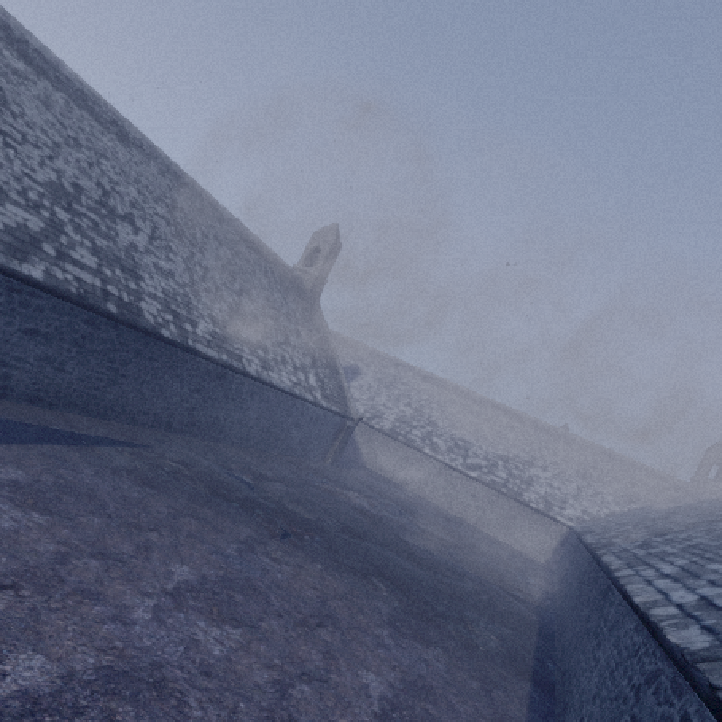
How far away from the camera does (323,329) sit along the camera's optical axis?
30.7 meters

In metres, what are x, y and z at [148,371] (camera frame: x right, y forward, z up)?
(-6.39, 15.02, -0.34)

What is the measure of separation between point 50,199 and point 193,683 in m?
12.2

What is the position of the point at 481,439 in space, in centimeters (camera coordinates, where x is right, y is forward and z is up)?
(881, 3780, -594)

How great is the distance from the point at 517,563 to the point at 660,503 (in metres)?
12.1

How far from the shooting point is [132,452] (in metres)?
12.5

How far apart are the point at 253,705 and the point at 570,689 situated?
669 centimetres

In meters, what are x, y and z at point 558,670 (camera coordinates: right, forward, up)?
(4.53, 11.49, -7.13)

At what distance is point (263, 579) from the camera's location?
8.91 meters

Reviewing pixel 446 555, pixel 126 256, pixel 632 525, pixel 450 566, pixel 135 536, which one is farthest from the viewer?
pixel 632 525

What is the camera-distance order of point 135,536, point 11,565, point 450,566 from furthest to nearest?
point 450,566
point 135,536
point 11,565

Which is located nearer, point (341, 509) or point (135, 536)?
point (135, 536)

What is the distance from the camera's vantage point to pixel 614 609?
8845 mm

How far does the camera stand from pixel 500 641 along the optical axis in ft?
39.7

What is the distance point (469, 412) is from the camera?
4048 cm

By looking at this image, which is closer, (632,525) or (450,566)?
(450,566)

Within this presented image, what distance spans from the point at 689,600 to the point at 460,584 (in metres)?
10.6

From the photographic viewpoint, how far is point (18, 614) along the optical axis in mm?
5063

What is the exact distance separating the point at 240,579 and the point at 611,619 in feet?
21.1

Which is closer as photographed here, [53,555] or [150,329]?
[53,555]

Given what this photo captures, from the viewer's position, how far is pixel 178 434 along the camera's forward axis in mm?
17040

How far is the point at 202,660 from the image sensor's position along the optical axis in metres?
5.82

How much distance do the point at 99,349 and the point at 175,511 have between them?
18.6 ft
